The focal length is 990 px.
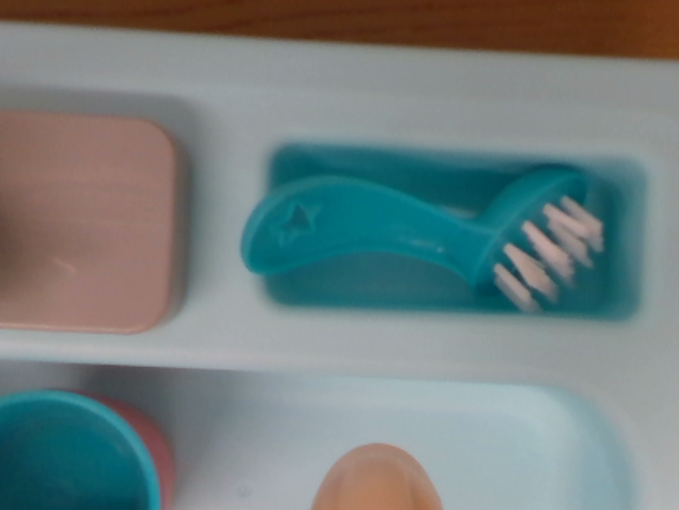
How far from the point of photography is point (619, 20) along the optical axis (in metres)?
0.337

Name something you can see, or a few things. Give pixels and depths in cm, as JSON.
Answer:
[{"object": "pink faucet", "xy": [0, 233], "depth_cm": 23.0}, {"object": "teal brush", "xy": [417, 238], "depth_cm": 25.1}]

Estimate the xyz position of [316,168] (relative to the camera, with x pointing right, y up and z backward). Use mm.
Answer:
(-6, 22, -252)

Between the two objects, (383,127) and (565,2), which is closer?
(383,127)

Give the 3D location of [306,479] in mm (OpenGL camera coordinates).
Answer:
(-10, -69, -305)

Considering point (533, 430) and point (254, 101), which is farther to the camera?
point (533, 430)

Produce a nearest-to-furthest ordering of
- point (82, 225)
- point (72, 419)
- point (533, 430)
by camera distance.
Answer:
point (82, 225), point (72, 419), point (533, 430)

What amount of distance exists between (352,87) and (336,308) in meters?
0.055

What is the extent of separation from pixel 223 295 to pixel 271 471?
0.085m

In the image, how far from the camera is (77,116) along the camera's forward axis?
9.12 inches

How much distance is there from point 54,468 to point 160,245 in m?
0.091

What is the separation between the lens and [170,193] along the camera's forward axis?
9.05 inches

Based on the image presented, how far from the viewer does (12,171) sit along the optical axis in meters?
0.230

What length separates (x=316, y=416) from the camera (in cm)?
30.5

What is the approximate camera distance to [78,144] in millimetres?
230

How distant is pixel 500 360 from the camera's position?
240mm

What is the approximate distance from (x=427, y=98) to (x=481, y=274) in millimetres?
47

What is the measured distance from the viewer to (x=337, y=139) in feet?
0.800
